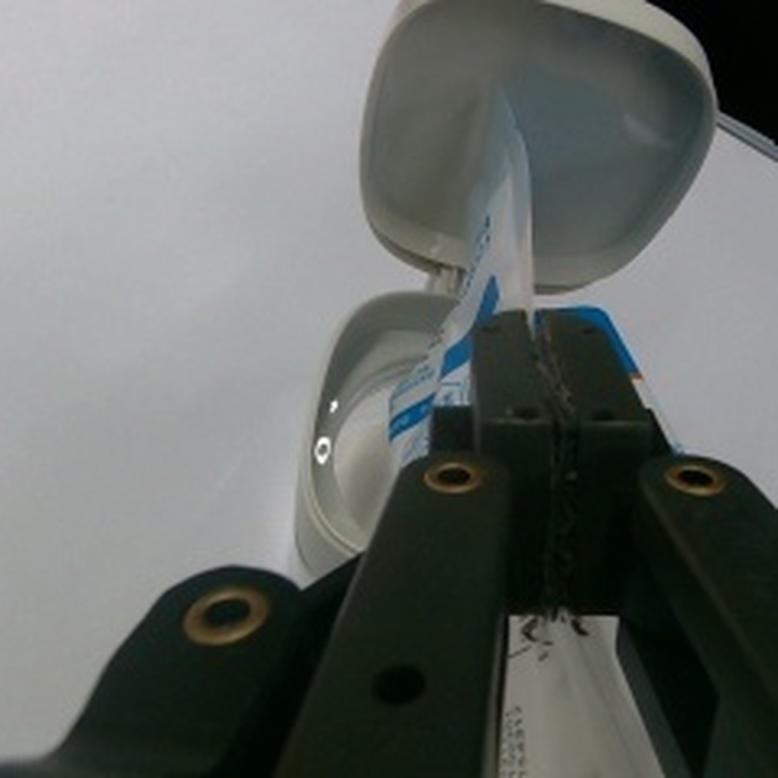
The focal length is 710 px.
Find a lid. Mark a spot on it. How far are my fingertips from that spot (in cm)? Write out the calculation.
Where the fingertips would meet: pixel (549, 402), depth ≈ 11.2 cm
Lid: pixel (598, 69), depth ≈ 14.0 cm
Forward = object depth - fingertip depth = 14.0 - 11.2 = 2.8 cm
Right of the fingertips ≈ 1.2 cm
Down from the fingertips ≈ -6.6 cm
Distance = √(forward² + right² + down²) = √(2.8² + 1.2² + (-6.6)²) = 7.3 cm
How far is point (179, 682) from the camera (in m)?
0.05
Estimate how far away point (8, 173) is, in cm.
29.0
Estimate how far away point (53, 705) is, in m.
0.21
